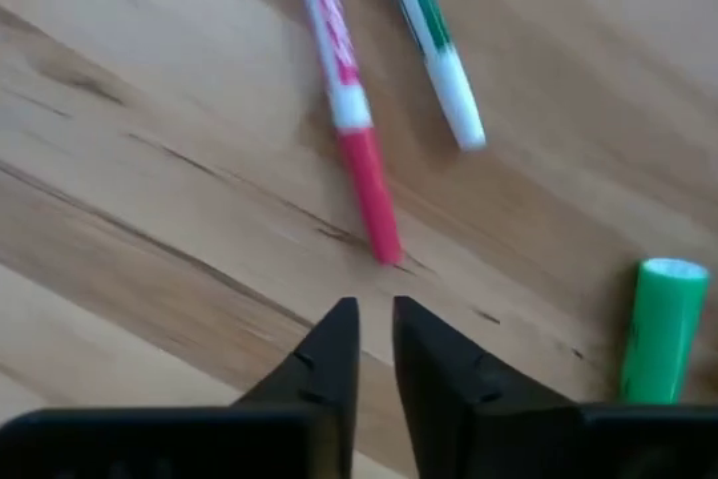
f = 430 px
Coming at the thick green marker at column 662, row 331 from the side nearest the gripper: is that from the left or right in the image?
Left.
Going left to right through the image, is the thick green marker at column 662, row 331 the first of the red-capped marker at column 357, row 173 and the thick green marker at column 662, row 331 you would count?
No.
